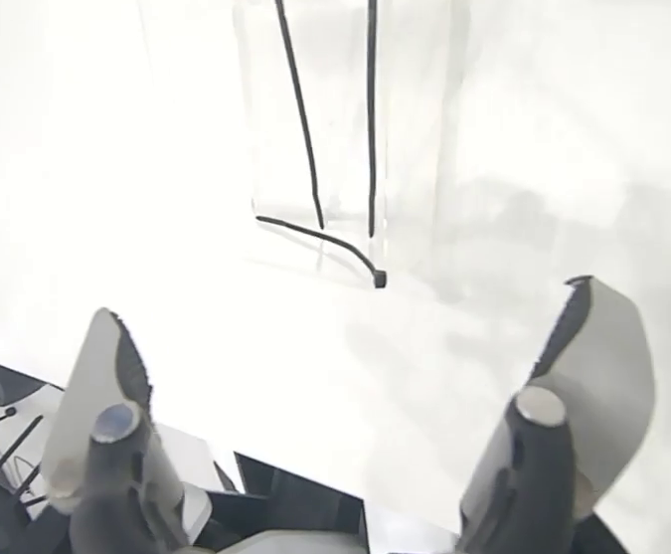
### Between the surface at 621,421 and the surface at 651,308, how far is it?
~8.7 centimetres

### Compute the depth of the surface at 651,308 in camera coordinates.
~14.2 centimetres

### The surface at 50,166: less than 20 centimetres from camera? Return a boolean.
False

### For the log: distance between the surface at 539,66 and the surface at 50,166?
~30.0 centimetres

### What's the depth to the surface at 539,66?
~13.8 centimetres

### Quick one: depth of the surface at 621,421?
~7.4 centimetres

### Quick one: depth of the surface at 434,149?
~16.3 centimetres

